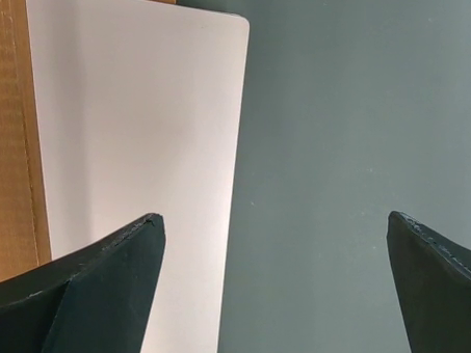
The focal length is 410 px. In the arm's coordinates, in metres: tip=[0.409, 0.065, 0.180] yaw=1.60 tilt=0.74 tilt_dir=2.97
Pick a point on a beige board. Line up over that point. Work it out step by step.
Beige board: pixel (131, 180)
Where the gripper would land: (238, 166)
Offset right in the image: about -0.071 m
Offset up in the image: about -0.002 m
Image right, in the arm's axes = (cos(yaw), sin(yaw)) = (cos(1.60), sin(1.60)) = (-0.029, 1.000)
Image up, in the arm's axes = (-sin(yaw), cos(yaw)) = (-1.000, -0.029)
Move = offset right * image right + offset up * image up = -0.071 * (-0.029, 1.000) + (-0.002) * (-1.000, -0.029) = (0.004, -0.071) m
Goal = tip + move = (0.409, 0.065) + (0.004, -0.071) = (0.413, -0.006) m
Distance to move = sqrt(0.004^2 + (-0.071)^2) = 0.071 m
Lined up to begin with (within 0.02 m)? 0.071 >= 0.02, so no
